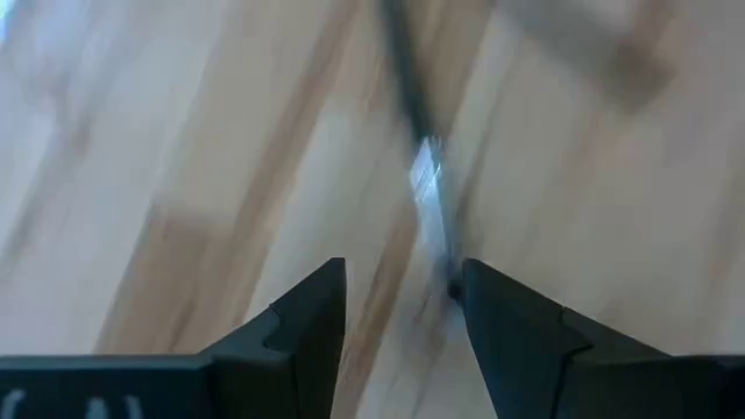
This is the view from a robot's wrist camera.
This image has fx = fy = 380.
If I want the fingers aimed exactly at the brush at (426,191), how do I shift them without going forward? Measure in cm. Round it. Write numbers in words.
Right one centimetre / up two centimetres.
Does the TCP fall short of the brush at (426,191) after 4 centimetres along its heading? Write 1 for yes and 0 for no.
0
